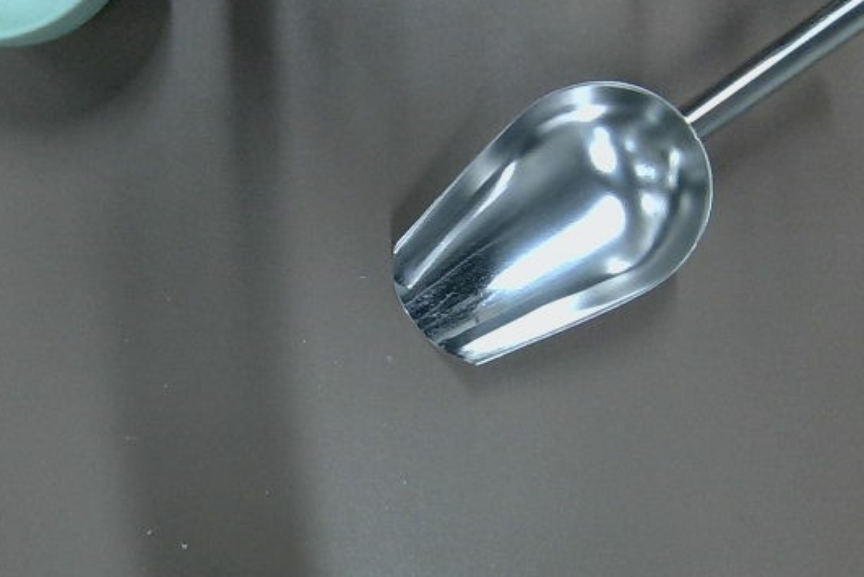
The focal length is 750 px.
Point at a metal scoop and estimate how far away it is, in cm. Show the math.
Location: (580, 208)
Edge pixels: (602, 82), (688, 253)
Apparent size = √((688 - 602)² + (253 - 82)²) = 191 px
True size ≈ 8.3 cm
Distance = focal length · true size / apparent size = 750 · 8.3 / 191 = 32.6 cm
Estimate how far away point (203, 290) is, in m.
0.380
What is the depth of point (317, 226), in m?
0.376
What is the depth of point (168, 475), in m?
0.386
